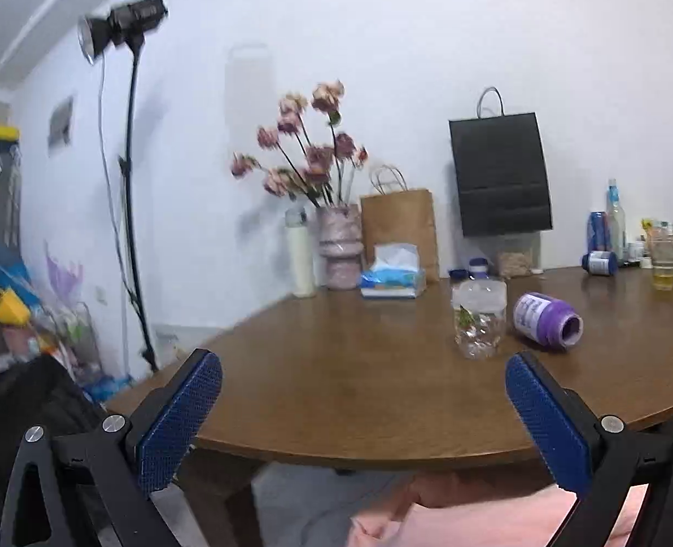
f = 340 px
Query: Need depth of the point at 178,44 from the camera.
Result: Approximately 111.4 centimeters.
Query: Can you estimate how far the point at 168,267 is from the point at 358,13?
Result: The distance is about 121.1 centimeters.
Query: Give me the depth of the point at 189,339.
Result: It's roughly 129.4 centimeters from the lens.
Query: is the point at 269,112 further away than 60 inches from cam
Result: No.
